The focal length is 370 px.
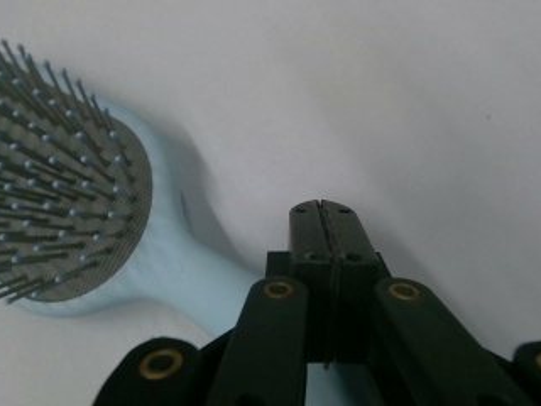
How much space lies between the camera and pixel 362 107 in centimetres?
12.8

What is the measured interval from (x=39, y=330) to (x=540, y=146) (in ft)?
0.58

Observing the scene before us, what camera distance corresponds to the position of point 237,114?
0.445 feet

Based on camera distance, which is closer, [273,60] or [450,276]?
[450,276]

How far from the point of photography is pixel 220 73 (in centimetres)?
14.1

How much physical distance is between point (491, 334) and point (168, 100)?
0.13m

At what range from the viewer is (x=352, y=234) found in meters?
0.08

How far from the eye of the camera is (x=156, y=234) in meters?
0.12

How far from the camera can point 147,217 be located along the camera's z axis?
4.80 inches

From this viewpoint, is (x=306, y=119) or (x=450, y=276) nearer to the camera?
(x=450, y=276)

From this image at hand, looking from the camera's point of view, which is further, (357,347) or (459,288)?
(459,288)

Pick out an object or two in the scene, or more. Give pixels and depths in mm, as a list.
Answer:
- blue handle (213, 293): 91 mm

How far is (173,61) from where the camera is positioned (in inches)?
5.77

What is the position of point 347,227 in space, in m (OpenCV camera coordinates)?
(0.018, 0.006, 0.086)

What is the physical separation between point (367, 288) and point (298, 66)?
0.09 metres

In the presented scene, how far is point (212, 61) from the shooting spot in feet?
0.47

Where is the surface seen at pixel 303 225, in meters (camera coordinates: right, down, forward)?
(0.008, 0.005, 0.088)

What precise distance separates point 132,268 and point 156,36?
95 mm
